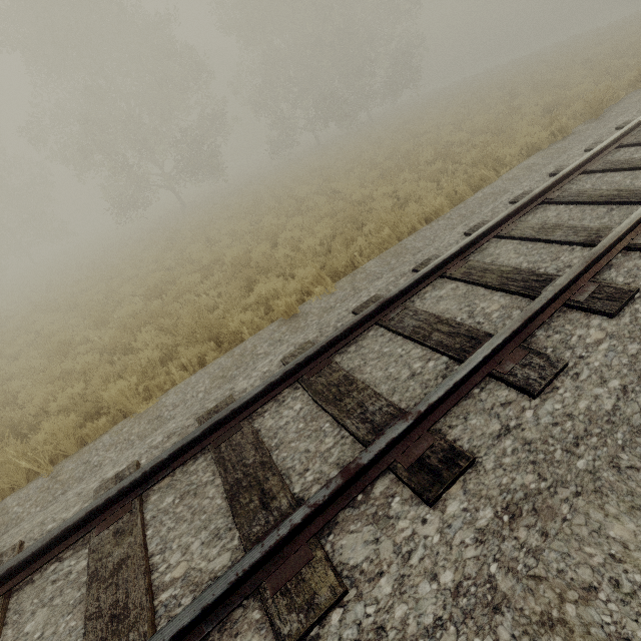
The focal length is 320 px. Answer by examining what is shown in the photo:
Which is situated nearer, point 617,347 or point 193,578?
point 193,578

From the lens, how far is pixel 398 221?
7.25 metres

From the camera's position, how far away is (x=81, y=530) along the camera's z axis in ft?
9.95

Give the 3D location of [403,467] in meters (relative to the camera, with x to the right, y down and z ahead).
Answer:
(0.63, 1.13, 2.46)

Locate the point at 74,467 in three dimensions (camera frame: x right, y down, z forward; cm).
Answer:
(-325, 194, 424)

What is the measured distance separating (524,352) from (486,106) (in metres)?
18.6

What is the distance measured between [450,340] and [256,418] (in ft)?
7.41

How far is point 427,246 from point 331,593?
17.2ft

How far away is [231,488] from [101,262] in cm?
2319

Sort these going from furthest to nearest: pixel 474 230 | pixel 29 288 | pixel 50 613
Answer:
pixel 29 288, pixel 474 230, pixel 50 613

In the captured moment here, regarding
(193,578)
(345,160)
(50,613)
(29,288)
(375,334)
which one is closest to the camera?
(193,578)

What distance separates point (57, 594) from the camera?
2680mm

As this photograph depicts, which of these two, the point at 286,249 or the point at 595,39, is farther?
the point at 595,39

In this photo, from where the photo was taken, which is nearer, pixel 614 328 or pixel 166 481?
pixel 614 328

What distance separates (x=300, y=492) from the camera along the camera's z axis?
8.70ft

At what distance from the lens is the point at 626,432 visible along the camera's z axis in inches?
90.2

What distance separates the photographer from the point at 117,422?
5.65 meters

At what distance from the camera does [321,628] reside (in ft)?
6.25

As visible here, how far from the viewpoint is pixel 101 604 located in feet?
7.95

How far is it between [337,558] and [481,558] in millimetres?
908

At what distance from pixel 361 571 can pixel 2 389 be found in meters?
10.4
